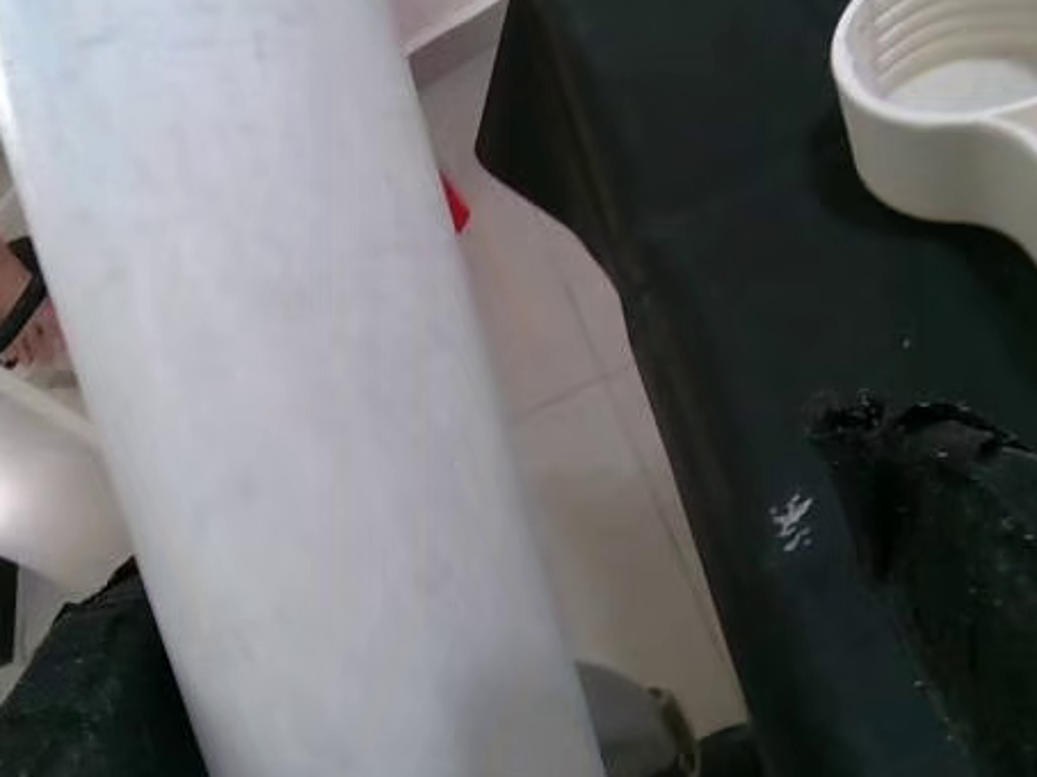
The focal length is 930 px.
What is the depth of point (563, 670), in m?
0.074
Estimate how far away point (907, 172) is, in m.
0.252
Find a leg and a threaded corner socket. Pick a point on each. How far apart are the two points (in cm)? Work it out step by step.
Leg: pixel (298, 451), depth ≈ 6.3 cm
Threaded corner socket: pixel (992, 26), depth ≈ 27.6 cm
Offset in the image plane ≈ 20.8 cm
Depth offset = 27.6 - 6.3 = 21.3 cm
Straight-line distance = √(offset in the image plane² + depth offset²) = √(20.8² + 21.3²) = 29.8 cm
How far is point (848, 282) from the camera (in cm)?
25.2
